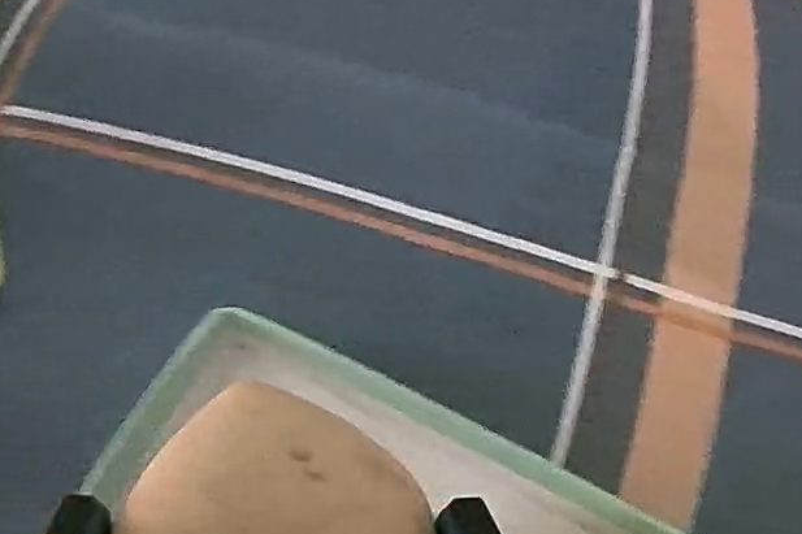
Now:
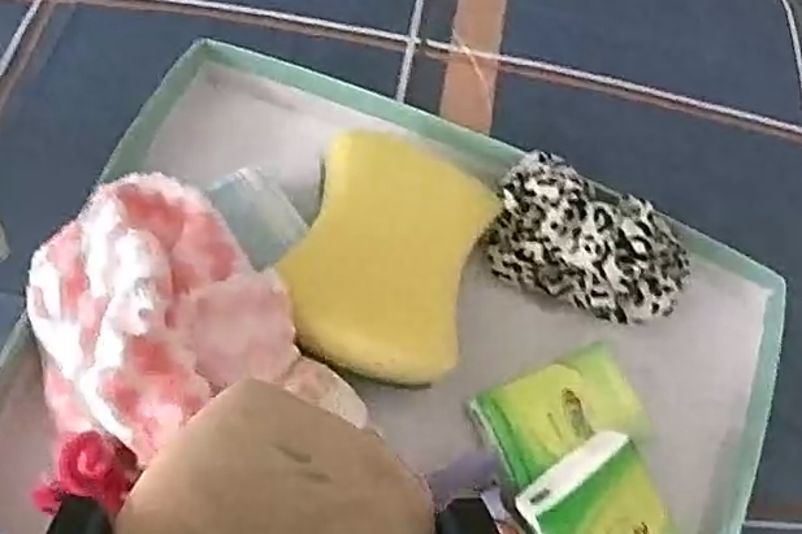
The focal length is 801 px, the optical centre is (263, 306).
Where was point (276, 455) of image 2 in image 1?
moved
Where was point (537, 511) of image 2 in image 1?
out of view
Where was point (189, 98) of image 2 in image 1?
[198, 394]
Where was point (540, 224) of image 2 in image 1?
out of view
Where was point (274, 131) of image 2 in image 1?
hidden
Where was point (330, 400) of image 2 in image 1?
out of view
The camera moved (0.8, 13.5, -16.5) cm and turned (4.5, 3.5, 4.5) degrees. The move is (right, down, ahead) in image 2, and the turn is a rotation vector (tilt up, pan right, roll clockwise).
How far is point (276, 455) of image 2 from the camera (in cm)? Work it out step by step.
Match in image 1: it moved, so can't triangulate
Estimated depth ≈ 11.0 cm
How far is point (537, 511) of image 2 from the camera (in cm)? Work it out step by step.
Match in image 1: out of view, so can't triangulate
Estimated depth ≈ 26.3 cm
